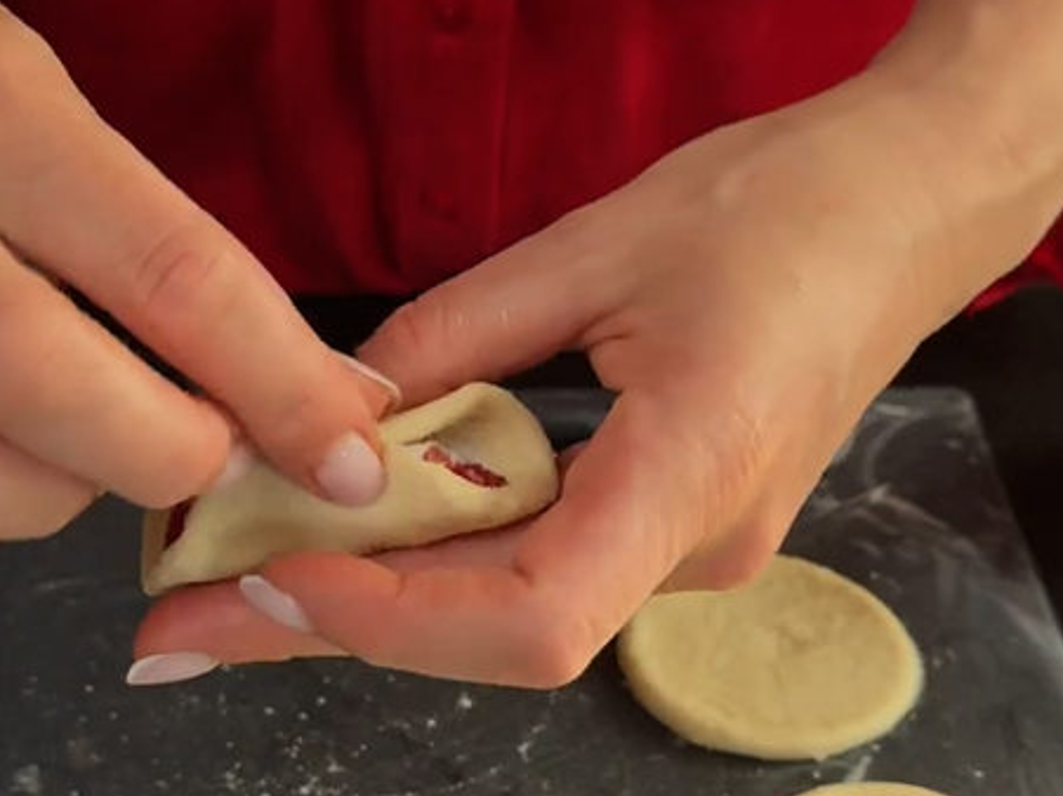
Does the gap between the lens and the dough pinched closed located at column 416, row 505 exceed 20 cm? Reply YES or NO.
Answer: YES
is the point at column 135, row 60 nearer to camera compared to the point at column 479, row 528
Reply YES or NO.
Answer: NO
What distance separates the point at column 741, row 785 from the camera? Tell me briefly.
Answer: The point at column 741, row 785 sits about 60.4 cm away.
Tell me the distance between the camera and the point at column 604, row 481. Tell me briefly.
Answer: Depth: 47.5 cm.
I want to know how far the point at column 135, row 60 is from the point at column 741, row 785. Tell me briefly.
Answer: The distance is about 22.1 cm.
